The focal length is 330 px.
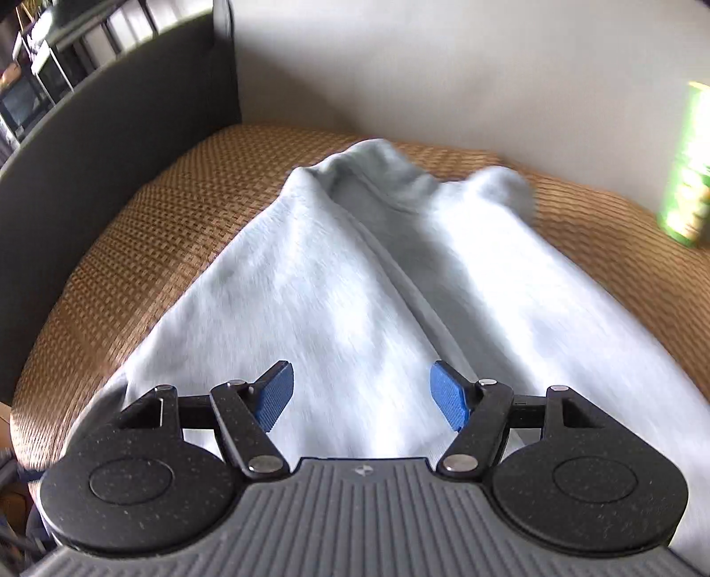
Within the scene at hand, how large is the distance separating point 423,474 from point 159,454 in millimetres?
52

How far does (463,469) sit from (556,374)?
7.18 inches

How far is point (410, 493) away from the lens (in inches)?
1.96

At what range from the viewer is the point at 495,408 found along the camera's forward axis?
0.266 ft

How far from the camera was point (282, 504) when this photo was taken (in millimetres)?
47

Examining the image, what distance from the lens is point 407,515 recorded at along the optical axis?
4.6 cm

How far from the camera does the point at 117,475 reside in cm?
4.4

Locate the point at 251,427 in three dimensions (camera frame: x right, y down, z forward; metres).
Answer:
(-0.027, 0.030, 0.072)

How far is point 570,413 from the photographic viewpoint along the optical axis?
0.246 ft

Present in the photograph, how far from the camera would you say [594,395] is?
17.8 cm

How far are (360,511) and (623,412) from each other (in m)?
0.219

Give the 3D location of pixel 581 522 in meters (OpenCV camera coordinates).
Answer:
(0.038, 0.039, 0.038)

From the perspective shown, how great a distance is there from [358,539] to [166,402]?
6.5 centimetres

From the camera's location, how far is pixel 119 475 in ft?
0.147

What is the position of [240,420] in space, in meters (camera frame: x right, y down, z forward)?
(-0.030, 0.030, 0.075)

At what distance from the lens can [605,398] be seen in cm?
17.5
